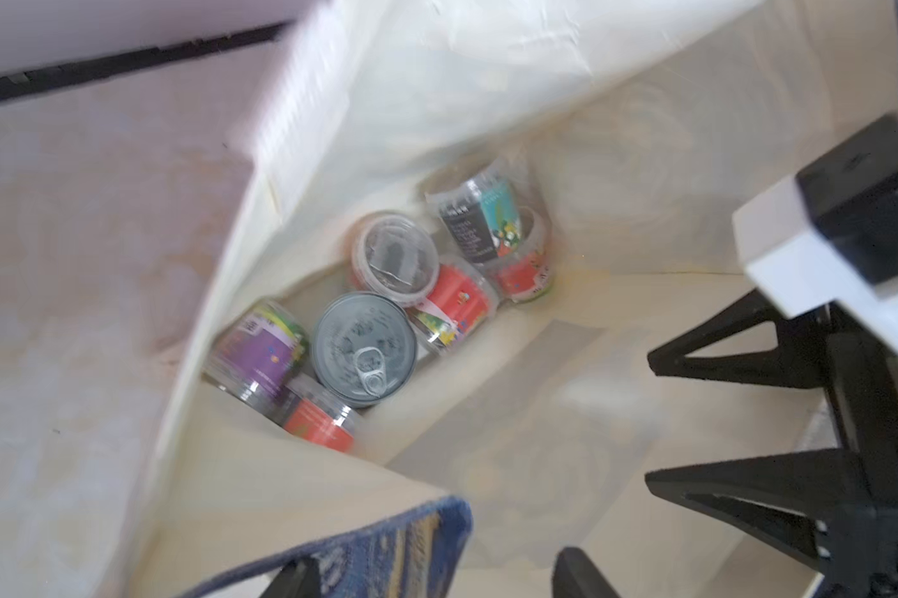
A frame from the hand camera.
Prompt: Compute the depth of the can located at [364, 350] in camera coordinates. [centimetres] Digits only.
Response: 30.1

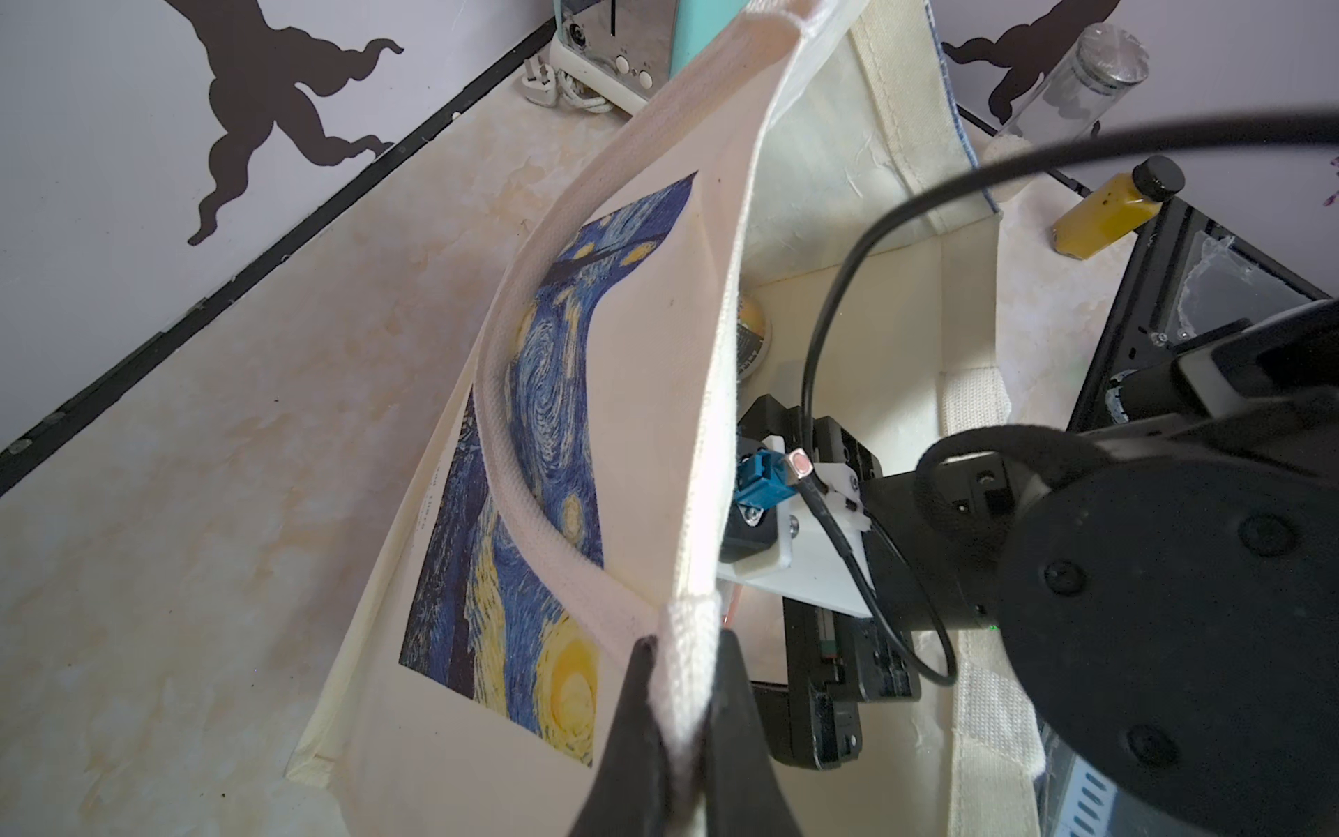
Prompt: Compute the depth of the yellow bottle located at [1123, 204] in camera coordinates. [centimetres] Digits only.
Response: 49.0

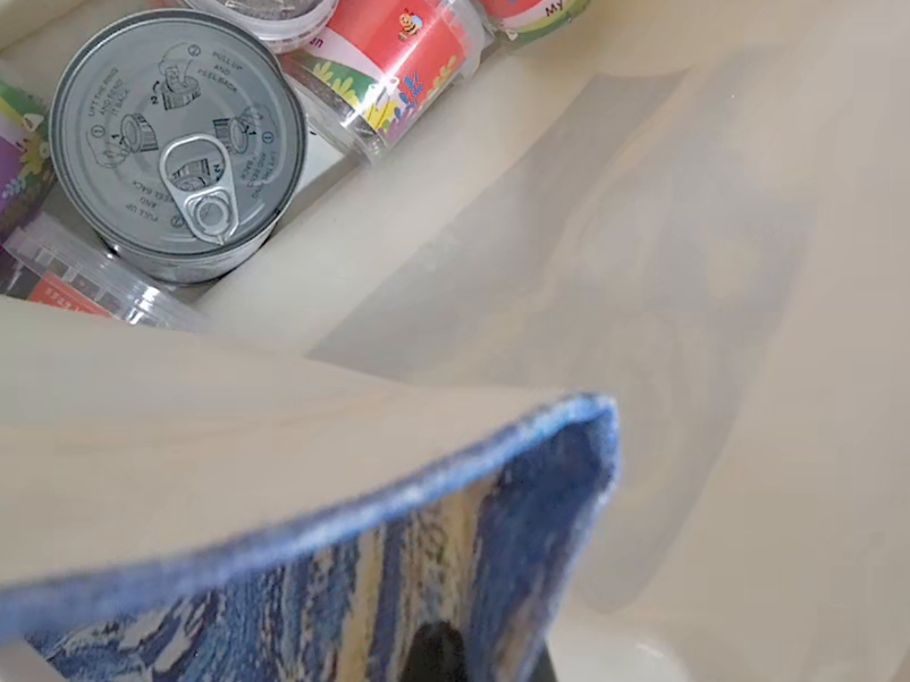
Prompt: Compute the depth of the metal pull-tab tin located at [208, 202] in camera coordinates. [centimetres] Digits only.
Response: 23.0

